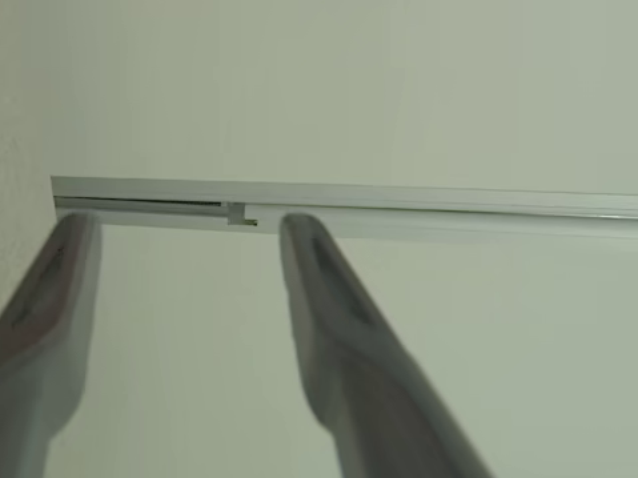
[request] Would you say the spot at pixel (264, 458) sits under 0.4 m away from the camera?
[reply] no
[request] I'm checking: the spot at pixel (93, 155) further than 0.4 m from the camera?
[reply] yes
[request] Give me the range from the camera to the spot at pixel (617, 392).
[reply] approx. 0.799 m
[request] The spot at pixel (529, 27) is how far from the camera?
[reply] approx. 0.617 m
[request] Estimate depth: the spot at pixel (85, 137).
[reply] approx. 0.683 m
